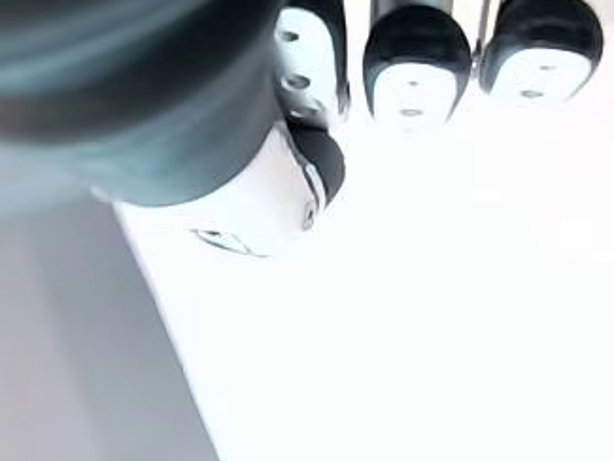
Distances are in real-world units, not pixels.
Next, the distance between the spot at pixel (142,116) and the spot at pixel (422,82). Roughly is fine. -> about 3 inches
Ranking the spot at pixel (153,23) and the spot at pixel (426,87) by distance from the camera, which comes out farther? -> the spot at pixel (426,87)
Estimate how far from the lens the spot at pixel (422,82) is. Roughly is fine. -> about 5 inches
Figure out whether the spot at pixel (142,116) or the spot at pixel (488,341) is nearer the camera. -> the spot at pixel (142,116)
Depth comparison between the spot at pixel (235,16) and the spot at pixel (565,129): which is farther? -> the spot at pixel (565,129)
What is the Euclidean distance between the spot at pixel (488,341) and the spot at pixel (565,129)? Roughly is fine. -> about 6 inches
